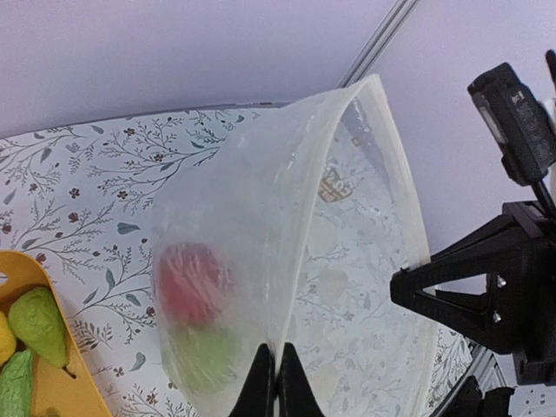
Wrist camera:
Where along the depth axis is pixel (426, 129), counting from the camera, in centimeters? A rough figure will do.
approximately 58 centimeters

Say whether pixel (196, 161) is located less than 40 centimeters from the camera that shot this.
no

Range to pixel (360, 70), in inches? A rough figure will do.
approximately 26 inches

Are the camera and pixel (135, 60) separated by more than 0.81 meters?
no

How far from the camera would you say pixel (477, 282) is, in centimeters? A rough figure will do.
approximately 53 centimeters

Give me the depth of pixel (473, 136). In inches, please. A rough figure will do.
approximately 20 inches

